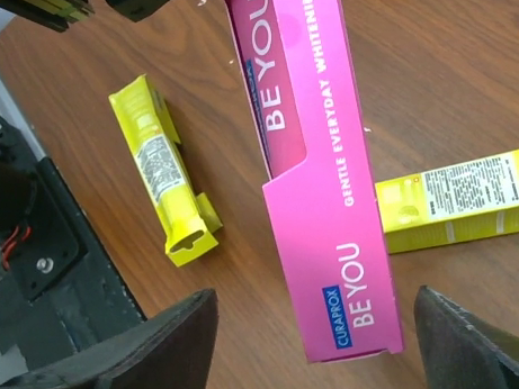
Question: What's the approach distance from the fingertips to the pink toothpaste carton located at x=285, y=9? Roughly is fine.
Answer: Around 0.04 m forward.

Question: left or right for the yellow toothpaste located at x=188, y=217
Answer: From what I can see, left.

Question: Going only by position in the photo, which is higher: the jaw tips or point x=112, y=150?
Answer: Point x=112, y=150 is higher in the photo.

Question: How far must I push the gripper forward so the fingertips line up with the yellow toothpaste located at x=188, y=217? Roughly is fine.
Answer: Approximately 0.14 m.

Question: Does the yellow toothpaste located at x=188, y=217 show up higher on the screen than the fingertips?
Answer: Yes.

